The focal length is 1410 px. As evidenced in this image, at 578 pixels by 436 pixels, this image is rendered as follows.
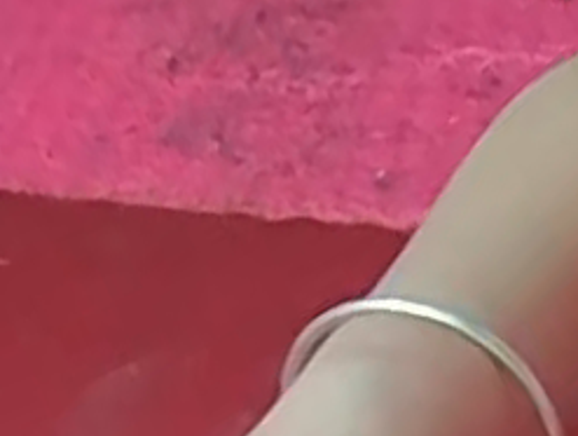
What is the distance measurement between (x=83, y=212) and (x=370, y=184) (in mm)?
104

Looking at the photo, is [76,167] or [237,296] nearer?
[237,296]

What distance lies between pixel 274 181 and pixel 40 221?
0.09 metres

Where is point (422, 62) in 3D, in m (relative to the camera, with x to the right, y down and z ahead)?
(0.055, -0.064, 0.573)

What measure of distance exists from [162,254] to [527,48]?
19.8cm

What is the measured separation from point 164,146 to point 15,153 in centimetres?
5.5

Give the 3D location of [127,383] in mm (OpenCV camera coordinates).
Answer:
(-46, 48, 413)

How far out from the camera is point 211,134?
0.55m

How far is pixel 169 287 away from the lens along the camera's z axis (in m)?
0.45

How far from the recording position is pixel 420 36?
1.926 feet

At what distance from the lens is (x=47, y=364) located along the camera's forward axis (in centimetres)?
41.6

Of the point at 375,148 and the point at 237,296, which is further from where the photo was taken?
the point at 375,148

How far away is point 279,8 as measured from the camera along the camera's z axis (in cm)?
61.2

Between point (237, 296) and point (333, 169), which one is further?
point (333, 169)

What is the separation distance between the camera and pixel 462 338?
0.802 feet

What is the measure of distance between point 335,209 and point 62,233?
0.09 metres

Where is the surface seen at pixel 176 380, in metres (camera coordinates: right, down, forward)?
(-0.032, 0.047, 0.413)

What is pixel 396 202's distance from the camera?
0.50 metres

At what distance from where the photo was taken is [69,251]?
0.46 metres

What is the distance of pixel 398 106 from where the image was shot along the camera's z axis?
0.55 m

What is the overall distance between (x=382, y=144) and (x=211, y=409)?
0.16 meters
